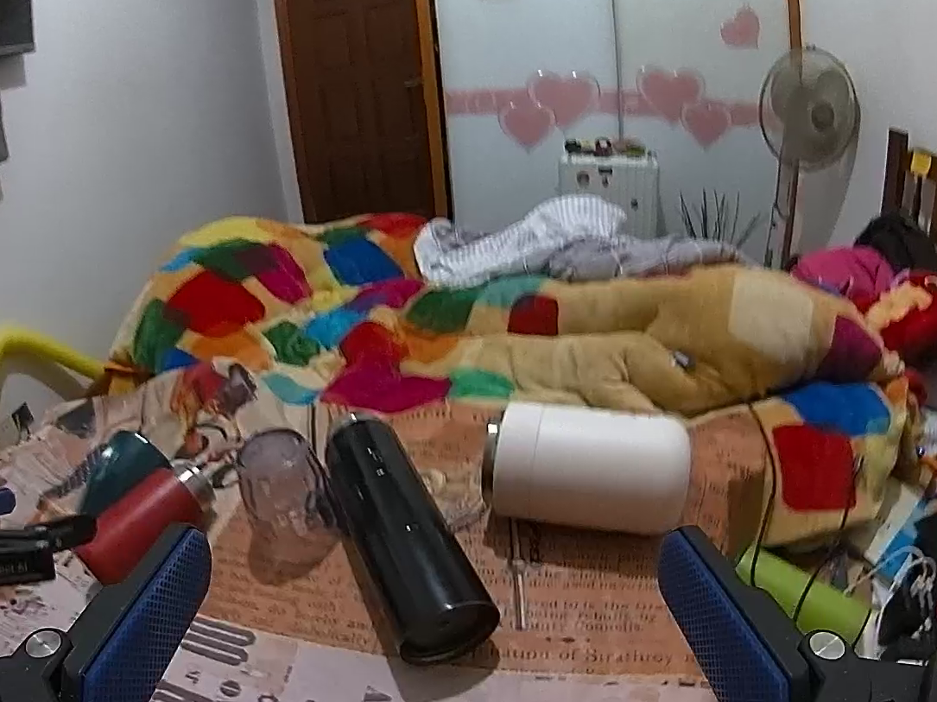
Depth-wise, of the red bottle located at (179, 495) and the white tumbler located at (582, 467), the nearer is the white tumbler.
